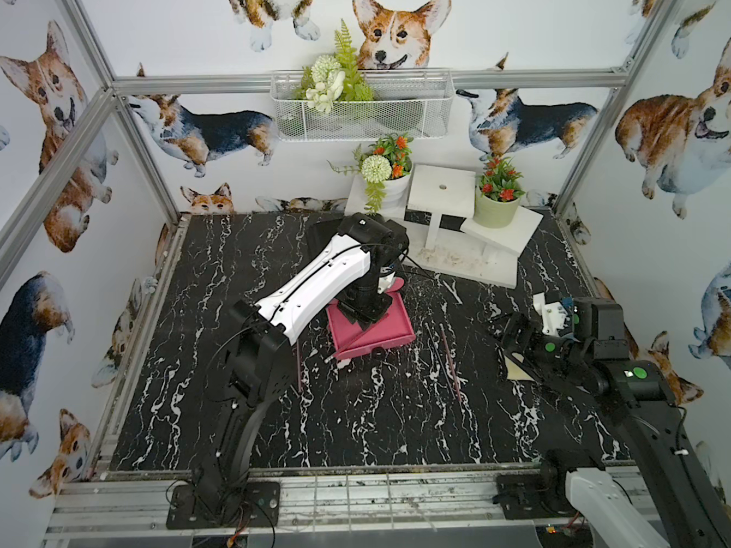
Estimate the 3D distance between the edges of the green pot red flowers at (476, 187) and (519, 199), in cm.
9.6
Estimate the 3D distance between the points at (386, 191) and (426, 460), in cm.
56.2
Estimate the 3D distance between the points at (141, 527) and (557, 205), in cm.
131.1
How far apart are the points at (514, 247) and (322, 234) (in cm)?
45.1
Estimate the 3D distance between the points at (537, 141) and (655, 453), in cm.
84.1
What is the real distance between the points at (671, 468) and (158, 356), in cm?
94.8
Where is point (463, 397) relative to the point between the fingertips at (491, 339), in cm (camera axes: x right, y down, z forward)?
-2.1, 15.2, 11.8
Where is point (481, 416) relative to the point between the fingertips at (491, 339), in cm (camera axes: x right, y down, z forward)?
1.1, 18.4, 9.4
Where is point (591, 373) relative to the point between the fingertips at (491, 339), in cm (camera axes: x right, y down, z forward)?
6.2, -0.2, -21.3
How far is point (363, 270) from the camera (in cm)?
61.9
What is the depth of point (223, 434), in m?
0.599
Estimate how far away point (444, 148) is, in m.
1.127
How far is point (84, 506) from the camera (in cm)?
76.1
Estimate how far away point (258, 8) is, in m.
0.843
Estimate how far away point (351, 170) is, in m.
0.927
